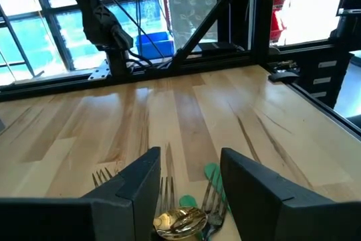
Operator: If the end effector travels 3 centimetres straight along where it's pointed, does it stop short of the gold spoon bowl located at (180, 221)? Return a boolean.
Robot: True
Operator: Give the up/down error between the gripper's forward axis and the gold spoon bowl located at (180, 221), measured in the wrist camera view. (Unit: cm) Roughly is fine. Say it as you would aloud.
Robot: Ten centimetres down
